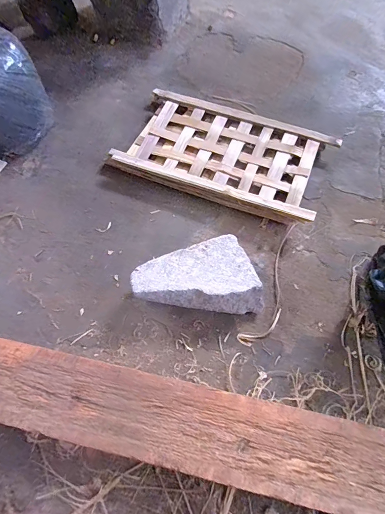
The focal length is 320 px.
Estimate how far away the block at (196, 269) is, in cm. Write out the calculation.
Edge pixels: (130, 283), (258, 276)
Physical span ≈ 22.2 cm
Span in pixels = √((258 − 130)² + (283 − 276)²) = 128 px
Depth = focal length × physical span / span in pixels = 320 × 22.2 / 128 = 55.5 cm
